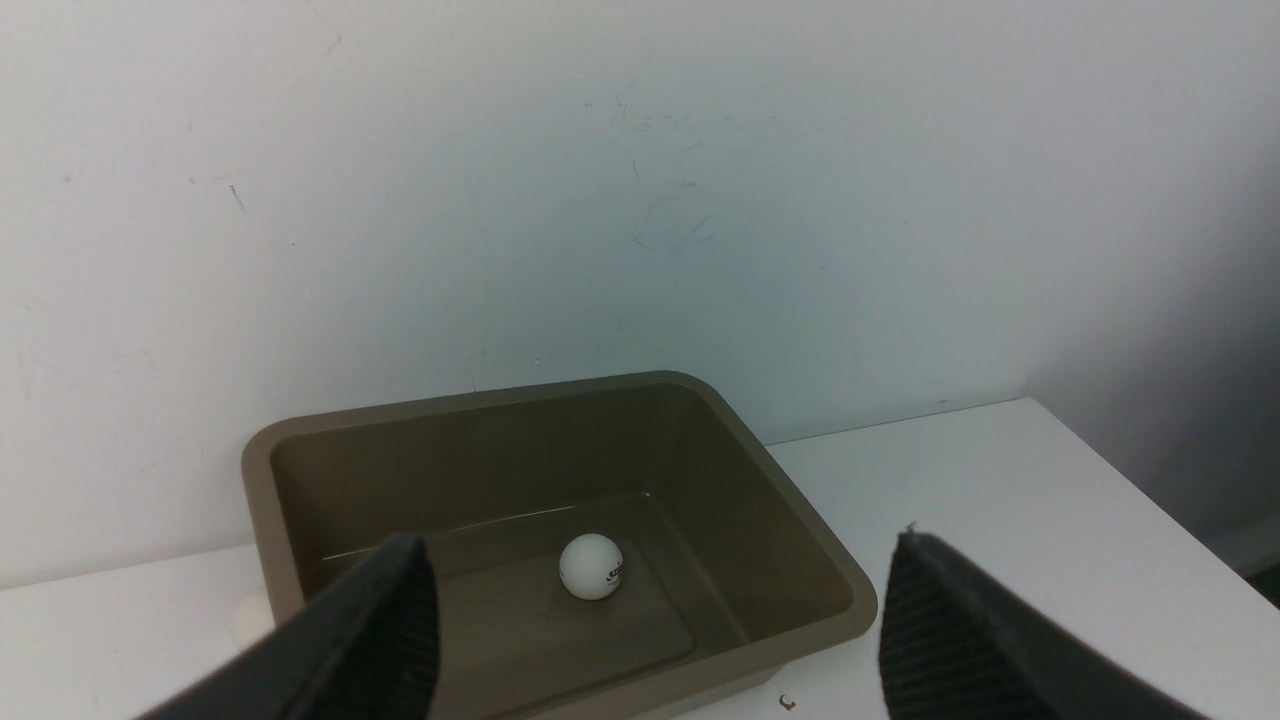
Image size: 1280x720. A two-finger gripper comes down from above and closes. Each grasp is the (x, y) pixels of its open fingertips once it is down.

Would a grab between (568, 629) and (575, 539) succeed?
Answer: Yes

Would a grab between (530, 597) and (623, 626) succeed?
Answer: No

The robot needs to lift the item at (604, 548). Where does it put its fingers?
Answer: [[540, 570], [630, 597]]

